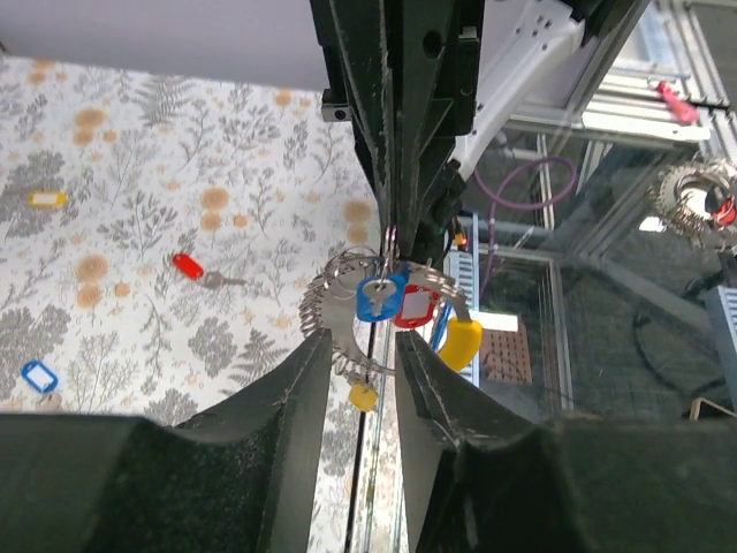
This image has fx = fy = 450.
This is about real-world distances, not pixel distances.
line length the spot at (656, 191) to the spot at (50, 293) ... 87 cm
line length the spot at (590, 28) to the spot at (407, 40) ... 40 cm
line length the spot at (704, 256) to the spot at (686, 281) ... 6 cm
the spot at (686, 281) depth value ... 62 cm
the spot at (50, 293) range from camera ... 55 cm
the spot at (407, 40) camera range ... 17 cm
camera-to-spot at (202, 265) distance ... 58 cm
